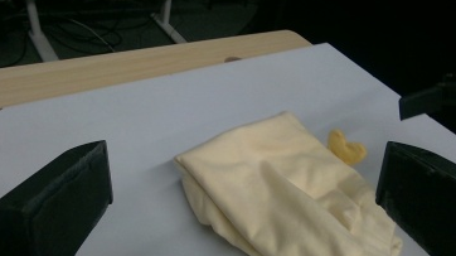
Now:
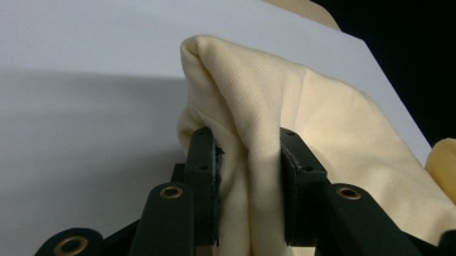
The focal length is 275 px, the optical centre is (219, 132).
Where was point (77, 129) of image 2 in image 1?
[161, 186]
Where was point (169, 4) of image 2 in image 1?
[178, 100]
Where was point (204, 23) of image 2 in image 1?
[201, 100]
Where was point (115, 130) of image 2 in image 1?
[177, 180]
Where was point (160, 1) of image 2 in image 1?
[173, 101]
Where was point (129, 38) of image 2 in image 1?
[165, 131]
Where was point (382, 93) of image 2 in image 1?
[351, 80]
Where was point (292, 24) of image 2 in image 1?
[260, 66]
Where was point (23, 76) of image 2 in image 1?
[131, 171]
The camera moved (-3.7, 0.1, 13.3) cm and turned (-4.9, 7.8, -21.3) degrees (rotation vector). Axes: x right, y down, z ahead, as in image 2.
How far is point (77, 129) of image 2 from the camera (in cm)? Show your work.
Same point in image 1: (161, 186)
Lens distortion: small
With the camera's turn undone = (161, 186) rotated by (4.9, -7.8, 21.3) degrees = (110, 132)
Disparity in x = 110 − 77 = 33 px
Pixels from centre = 110 − 219 = -109 px
Depth = (focal length × move right − pixels from centre × move ahead) / disparity = (275 × (-3.7) − (-109) × 13.3) / 33 = (-1017.5 − (-1449.7)) / 33 = 432.2 / 33 = 13.1 cm
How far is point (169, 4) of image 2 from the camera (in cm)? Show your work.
Same point in image 1: (178, 100)
Lens distortion: small
With the camera's turn undone = (178, 100) rotated by (4.9, -7.8, 21.3) degrees = (158, 55)
Disparity in y = 55 − 4 = 51 px
Pixels from centre = 55 − 132 = -77 px
Depth = (focal length × move down − pixels from centre × move ahead) / disparity = (275 × 0.1 − (-77) × 13.3) / 51 = (27.5 − (-1024.1)) / 51 = 1051.6 / 51 = 20.6 cm
